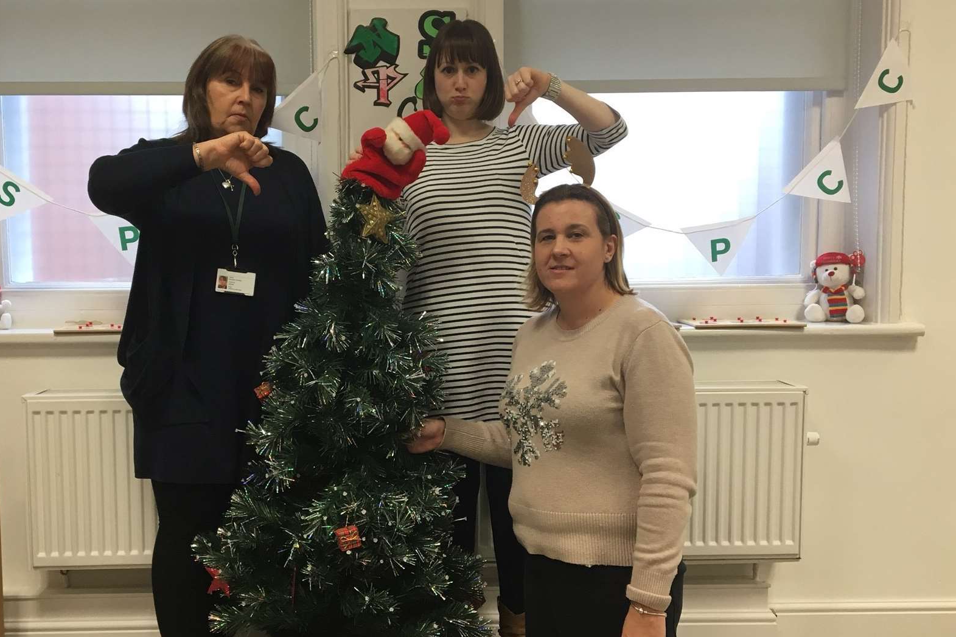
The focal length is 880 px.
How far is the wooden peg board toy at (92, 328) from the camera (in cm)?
227.3
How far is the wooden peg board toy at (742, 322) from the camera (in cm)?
232.8
